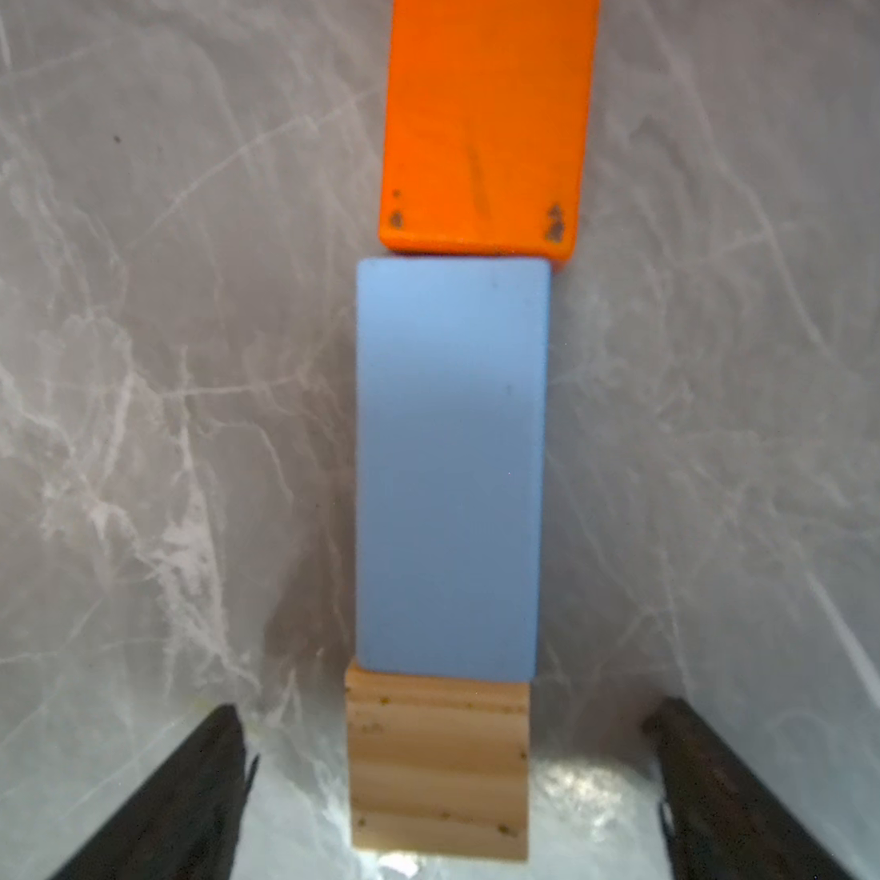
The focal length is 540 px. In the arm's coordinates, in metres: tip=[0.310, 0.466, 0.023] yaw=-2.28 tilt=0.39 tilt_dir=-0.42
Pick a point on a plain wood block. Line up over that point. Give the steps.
Plain wood block: at (434, 733)
Where the gripper would land: (456, 733)
Error right in the image ≈ -0.002 m
Error up in the image ≈ 0.006 m
Image right, in the arm's axes = (cos(yaw), sin(yaw)) = (cos(-2.28), sin(-2.28)) = (-0.651, -0.759)
Image up, in the arm's axes = (-sin(yaw), cos(yaw)) = (0.759, -0.651)
Move = error right × image right + error up × image up = -0.002 × (-0.651, -0.759) + 0.006 × (0.759, -0.651) = (0.006, -0.002) m
Target = tip + move = (0.310, 0.466) + (0.006, -0.002) = (0.316, 0.464) m
Length of the move = √(0.006² + (-0.002)²) = 0.006 m
Lined up to begin with (within 0.02 m)? 0.006 < 0.02, so yes
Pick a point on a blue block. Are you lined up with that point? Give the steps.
Blue block: at (450, 316)
Where the gripper would land: (456, 733)
Error right in the image ≈ 0.000 m
Error up in the image ≈ 0.067 m
Image right, in the arm's axes = (cos(yaw), sin(yaw)) = (cos(-2.28), sin(-2.28)) = (-0.651, -0.759)
Image up, in the arm's axes = (-sin(yaw), cos(yaw)) = (0.759, -0.651)
Move = error right × image right + error up × image up = 0.000 × (-0.651, -0.759) + 0.067 × (0.759, -0.651) = (0.051, -0.044) m
Target = tip + move = (0.310, 0.466) + (0.051, -0.044) = (0.361, 0.422) m
Length of the move = √(0.051² + (-0.044)²) = 0.067 m
Lined up (within 0.02 m)? 0.067 ≥ 0.02, so no
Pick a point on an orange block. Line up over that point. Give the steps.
Orange block: at (494, 36)
Where the gripper would land: (456, 733)
Error right in the image ≈ 0.006 m
Error up in the image ≈ 0.103 m
Image right, in the arm's axes = (cos(yaw), sin(yaw)) = (cos(-2.28), sin(-2.28)) = (-0.651, -0.759)
Image up, in the arm's axes = (-sin(yaw), cos(yaw)) = (0.759, -0.651)
Move = error right × image right + error up × image up = 0.006 × (-0.651, -0.759) + 0.103 × (0.759, -0.651) = (0.074, -0.072) m
Target = tip + move = (0.310, 0.466) + (0.074, -0.072) = (0.384, 0.394) m
Length of the move = √(0.074² + (-0.072)²) = 0.103 m
Lined up to begin with (within 0.02 m)? 0.103 ≥ 0.02, so no
